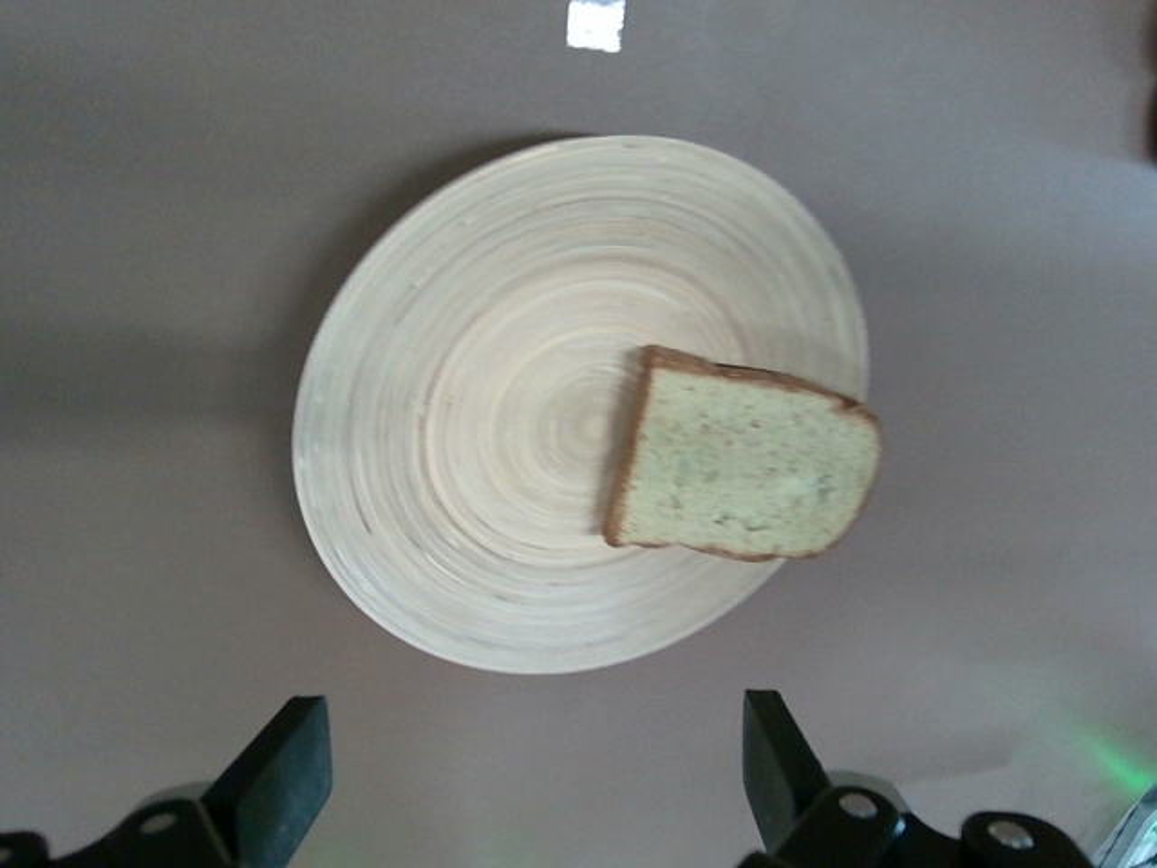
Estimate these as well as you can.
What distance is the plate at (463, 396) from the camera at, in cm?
Estimated at 35.3 cm.
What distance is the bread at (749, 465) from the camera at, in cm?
Estimated at 38.7 cm.
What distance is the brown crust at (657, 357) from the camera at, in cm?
Estimated at 35.9 cm.
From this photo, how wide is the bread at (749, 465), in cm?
Something like 14.2 cm.
